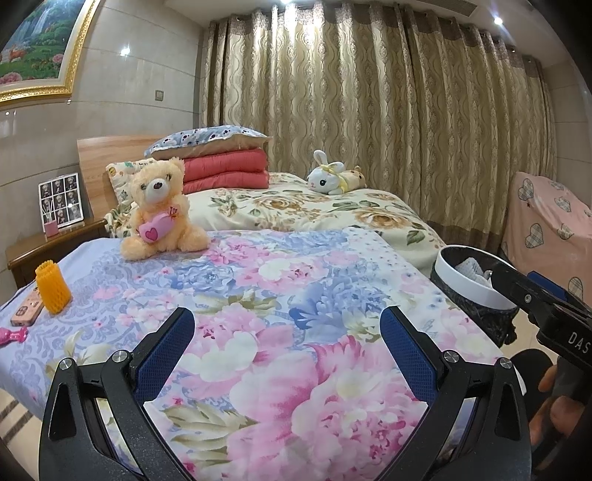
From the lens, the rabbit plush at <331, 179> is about 0.950 meters away.
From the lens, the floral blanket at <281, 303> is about 0.297 meters away.
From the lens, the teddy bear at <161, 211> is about 0.413 meters away.
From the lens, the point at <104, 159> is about 0.898 meters away.
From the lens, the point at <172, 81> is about 1.374 meters away.
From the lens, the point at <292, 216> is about 0.697 meters away.
